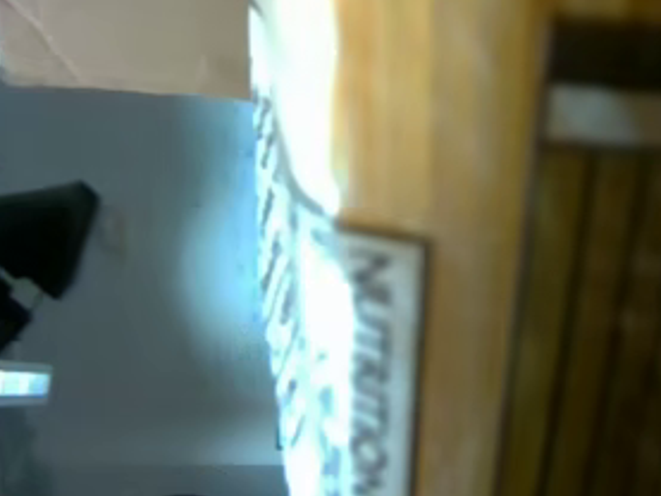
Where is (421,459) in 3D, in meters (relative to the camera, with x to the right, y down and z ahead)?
(0.007, 0.016, 0.061)

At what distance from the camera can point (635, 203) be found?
4.9 centimetres

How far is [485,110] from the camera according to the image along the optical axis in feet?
0.162

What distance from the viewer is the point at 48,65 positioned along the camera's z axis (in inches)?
37.48

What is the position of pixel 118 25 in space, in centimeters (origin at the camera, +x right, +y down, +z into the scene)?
(-23.5, -25.5, 92.3)

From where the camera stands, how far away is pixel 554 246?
0.051 m

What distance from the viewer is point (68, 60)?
0.947m

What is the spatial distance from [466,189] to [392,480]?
0.025 m

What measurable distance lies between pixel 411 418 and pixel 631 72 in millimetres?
30

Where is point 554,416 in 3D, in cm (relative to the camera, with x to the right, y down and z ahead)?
(1.7, 1.3, 5.6)

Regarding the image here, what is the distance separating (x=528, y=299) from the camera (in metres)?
0.053

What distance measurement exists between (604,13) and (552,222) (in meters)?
0.014

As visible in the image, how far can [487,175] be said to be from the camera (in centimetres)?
5.1

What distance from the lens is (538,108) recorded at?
4.8 centimetres

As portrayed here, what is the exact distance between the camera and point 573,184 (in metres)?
0.049
